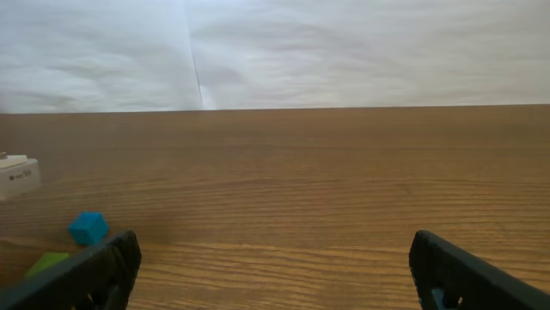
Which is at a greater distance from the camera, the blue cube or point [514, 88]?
Point [514, 88], it's more distant.
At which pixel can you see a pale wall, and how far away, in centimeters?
[345, 52], 55.5 centimeters
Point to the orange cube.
I don't see any orange cube in this image.
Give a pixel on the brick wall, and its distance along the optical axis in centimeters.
I can't spot any brick wall.
